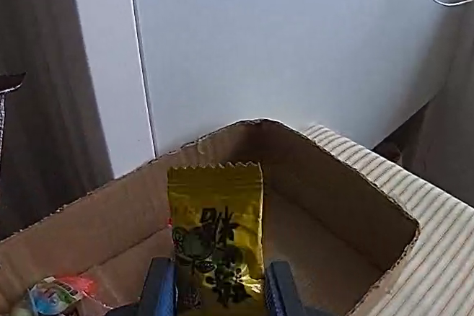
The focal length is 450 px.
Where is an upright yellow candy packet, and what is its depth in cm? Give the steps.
Position in the image: (216, 252)
Edges: (174, 253), (263, 251)
Apparent size = √((263 − 174)² + (253 − 251)²) = 89 px
Real size ≈ 2.3 cm
Distance from the camera = focal length × real size ÷ apparent size = 450 × 2.3 ÷ 89 = 11.6 cm
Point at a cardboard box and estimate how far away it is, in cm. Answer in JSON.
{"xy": [385, 238], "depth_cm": 29.1}
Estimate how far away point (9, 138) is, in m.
0.37
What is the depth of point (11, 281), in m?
0.27
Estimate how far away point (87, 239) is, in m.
0.30
